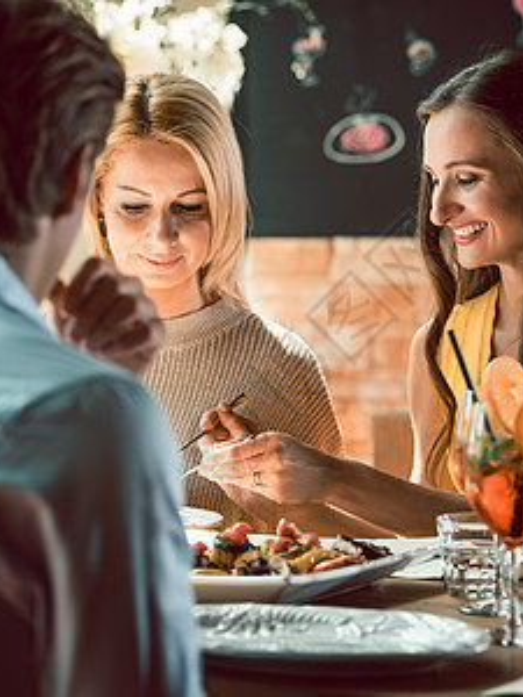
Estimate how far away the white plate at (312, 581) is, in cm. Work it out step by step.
Edges: (193, 591), (433, 555)
Physical size ≈ 24.8 cm
Size in the image = √((433 - 193)² + (591 - 555)²) = 243 px
Focal length ≈ 1450 px
Depth = focal length × physical size / size in the image = 1450 × 24.8 / 243 = 148.0 cm
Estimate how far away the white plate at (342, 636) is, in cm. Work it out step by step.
Edges: (198, 636), (489, 645)
Physical size ≈ 26.4 cm
Size in the image = √((489 - 198)² + (645 - 636)²) = 291 px
Depth = focal length × physical size / size in the image = 1450 × 26.4 / 291 = 131.5 cm
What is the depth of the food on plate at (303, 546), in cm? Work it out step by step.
Edges: (192, 548), (389, 549)
Physical size ≈ 22.0 cm
Size in the image = √((389 - 192)² + (549 - 548)²) = 197 px
Depth = focal length × physical size / size in the image = 1450 × 22.0 / 197 = 161.9 cm
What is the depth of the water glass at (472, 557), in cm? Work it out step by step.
Edges: (469, 512), (478, 614)
Physical size ≈ 11.2 cm
Size in the image = √((478 - 469)² + (614 - 512)²) = 102 px
Depth = focal length × physical size / size in the image = 1450 × 11.2 / 102 = 159.2 cm
